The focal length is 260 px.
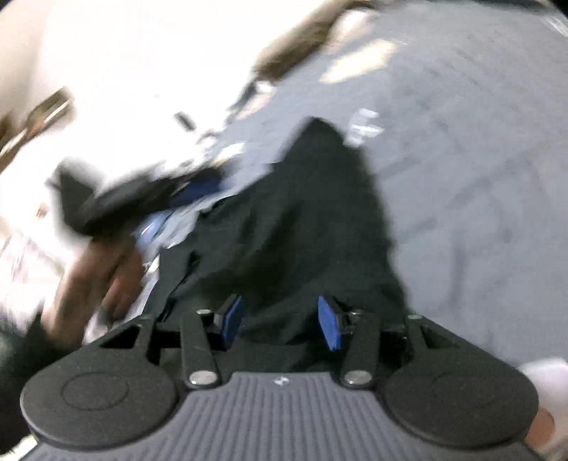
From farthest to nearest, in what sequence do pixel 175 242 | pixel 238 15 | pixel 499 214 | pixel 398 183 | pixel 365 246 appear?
pixel 238 15
pixel 175 242
pixel 398 183
pixel 365 246
pixel 499 214

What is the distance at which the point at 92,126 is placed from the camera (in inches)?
74.27

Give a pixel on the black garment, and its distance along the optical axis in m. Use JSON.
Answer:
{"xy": [302, 220], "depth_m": 0.264}

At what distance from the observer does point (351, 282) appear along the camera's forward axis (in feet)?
0.557

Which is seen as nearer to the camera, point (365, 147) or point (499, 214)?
point (499, 214)

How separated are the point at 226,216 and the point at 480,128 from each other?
37.4 centimetres

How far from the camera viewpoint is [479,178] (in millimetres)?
156

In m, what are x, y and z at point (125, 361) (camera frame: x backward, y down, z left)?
(-0.057, 0.034, 0.043)

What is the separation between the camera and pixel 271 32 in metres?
1.199

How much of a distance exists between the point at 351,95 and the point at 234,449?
501mm

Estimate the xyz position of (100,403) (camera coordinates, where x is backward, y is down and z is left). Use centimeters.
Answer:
(-4.1, 3.8, 4.1)

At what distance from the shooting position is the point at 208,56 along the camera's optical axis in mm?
1373

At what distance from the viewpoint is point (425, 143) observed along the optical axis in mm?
221

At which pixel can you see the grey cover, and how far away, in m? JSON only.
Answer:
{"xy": [479, 160], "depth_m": 0.162}

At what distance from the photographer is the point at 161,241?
0.740m

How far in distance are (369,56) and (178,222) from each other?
0.686 meters

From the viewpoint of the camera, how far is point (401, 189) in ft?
0.709

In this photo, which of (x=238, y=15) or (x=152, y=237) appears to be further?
(x=238, y=15)
